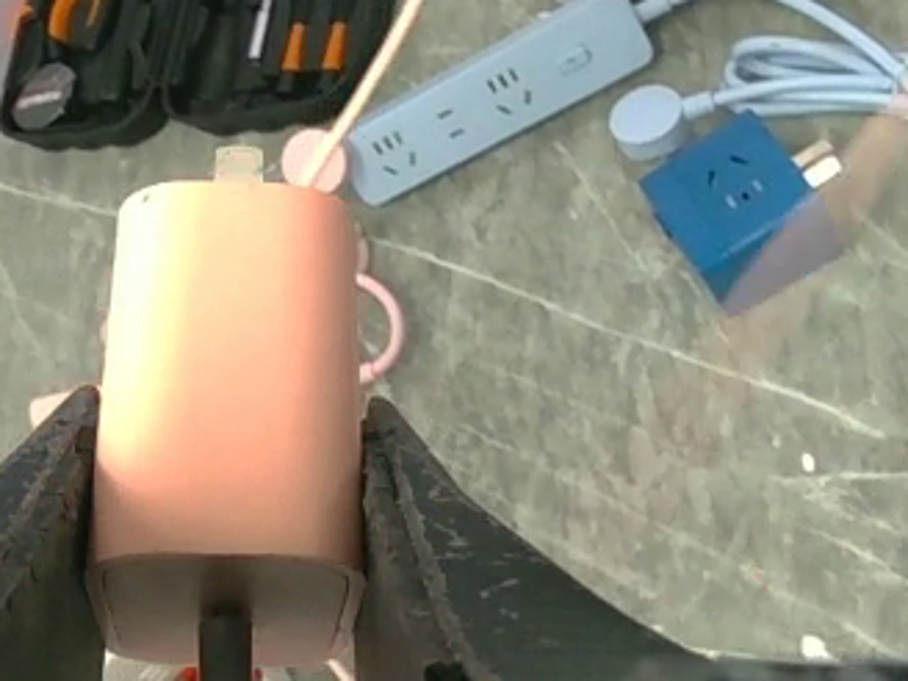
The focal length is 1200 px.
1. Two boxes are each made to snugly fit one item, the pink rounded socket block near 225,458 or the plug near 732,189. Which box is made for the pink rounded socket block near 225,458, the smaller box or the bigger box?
The smaller box.
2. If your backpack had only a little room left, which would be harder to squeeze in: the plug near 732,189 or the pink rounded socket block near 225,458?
The plug.
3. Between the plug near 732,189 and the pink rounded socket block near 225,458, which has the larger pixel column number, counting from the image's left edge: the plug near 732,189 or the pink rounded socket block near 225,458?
The plug.
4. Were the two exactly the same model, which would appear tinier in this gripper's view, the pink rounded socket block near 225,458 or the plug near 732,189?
The plug.
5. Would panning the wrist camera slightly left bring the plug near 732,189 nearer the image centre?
No.
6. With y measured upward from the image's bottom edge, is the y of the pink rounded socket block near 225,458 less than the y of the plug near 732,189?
Yes.
